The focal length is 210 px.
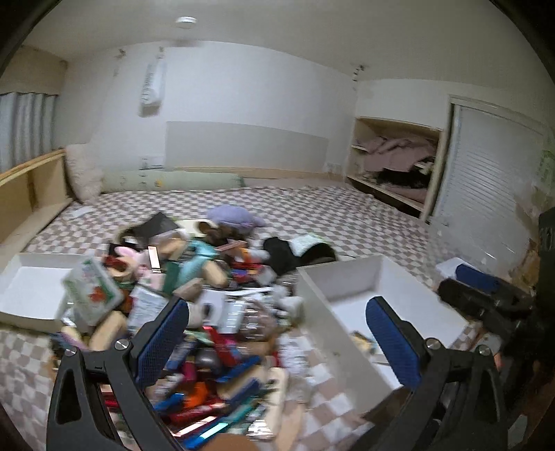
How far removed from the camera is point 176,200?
976 millimetres

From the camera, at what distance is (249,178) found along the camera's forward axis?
140.0 centimetres

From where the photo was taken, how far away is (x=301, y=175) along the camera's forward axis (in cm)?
154.3

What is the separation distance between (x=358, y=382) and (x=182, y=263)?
14.77 inches

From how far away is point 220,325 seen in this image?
1.089ft

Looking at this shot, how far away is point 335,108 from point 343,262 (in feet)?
4.635

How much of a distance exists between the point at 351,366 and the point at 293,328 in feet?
0.568

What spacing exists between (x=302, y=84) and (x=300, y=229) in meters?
1.087

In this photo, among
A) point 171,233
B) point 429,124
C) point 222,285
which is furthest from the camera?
point 429,124

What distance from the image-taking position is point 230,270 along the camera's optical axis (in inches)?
20.79

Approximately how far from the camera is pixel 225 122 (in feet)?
3.806

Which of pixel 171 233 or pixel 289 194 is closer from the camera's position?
pixel 171 233

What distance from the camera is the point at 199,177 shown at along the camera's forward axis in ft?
3.829

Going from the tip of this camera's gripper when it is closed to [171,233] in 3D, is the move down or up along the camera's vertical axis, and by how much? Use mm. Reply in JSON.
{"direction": "up", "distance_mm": 43}

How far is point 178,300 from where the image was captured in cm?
10.1

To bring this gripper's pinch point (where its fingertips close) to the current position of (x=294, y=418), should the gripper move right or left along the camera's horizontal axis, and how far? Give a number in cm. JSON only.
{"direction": "right", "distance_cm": 2.9}

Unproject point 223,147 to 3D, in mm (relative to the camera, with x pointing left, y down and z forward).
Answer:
(330, -571, 1237)

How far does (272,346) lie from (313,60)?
1673 mm

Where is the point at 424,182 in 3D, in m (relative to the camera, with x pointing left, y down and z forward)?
(-1.028, -0.382, 1.178)

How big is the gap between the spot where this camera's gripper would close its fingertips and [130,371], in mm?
95

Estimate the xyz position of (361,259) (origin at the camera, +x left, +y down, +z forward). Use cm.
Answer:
(-21.2, 5.3, 49.1)

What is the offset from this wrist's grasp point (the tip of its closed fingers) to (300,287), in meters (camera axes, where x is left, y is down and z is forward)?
(-0.053, 0.068, 0.300)

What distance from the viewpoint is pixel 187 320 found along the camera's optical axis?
10.8 cm

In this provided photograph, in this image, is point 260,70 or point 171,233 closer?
point 171,233

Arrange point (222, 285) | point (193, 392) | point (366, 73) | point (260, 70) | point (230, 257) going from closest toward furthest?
point (193, 392) → point (222, 285) → point (230, 257) → point (260, 70) → point (366, 73)

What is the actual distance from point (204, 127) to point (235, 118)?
0.205m
